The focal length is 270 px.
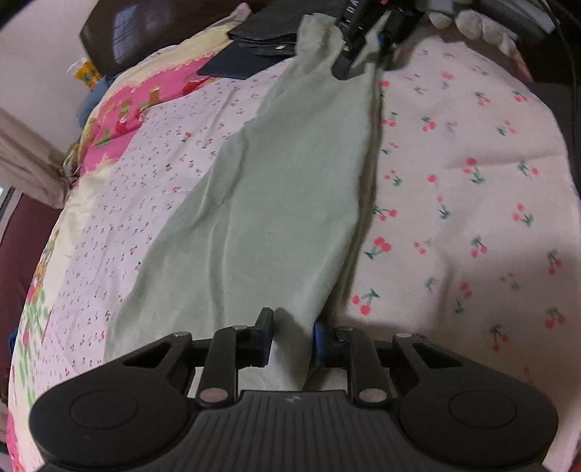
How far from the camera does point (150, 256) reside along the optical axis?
0.787 ft

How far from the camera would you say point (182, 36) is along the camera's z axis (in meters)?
0.686

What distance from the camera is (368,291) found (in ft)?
0.501

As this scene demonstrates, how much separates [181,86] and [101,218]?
0.348 meters

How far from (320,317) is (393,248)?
6.2 centimetres

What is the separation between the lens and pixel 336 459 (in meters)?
0.040

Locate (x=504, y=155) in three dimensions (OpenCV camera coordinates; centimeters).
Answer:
(12.7, -5.8, 11.8)

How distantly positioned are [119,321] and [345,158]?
10.04 inches

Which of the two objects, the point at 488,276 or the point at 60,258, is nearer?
the point at 488,276

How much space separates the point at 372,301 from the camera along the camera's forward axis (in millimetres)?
149

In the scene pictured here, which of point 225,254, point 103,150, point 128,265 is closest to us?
point 225,254

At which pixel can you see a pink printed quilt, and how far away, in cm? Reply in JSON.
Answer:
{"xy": [138, 105], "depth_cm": 56.0}

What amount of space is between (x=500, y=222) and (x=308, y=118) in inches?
7.36

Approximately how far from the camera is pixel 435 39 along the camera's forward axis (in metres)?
0.171

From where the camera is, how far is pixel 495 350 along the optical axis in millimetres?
100

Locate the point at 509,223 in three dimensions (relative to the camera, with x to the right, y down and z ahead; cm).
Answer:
(12.0, -1.6, 11.5)

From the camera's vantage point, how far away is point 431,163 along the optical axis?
0.537 feet

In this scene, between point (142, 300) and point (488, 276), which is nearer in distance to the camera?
point (488, 276)

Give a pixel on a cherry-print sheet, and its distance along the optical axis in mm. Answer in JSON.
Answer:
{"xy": [472, 188], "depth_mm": 135}
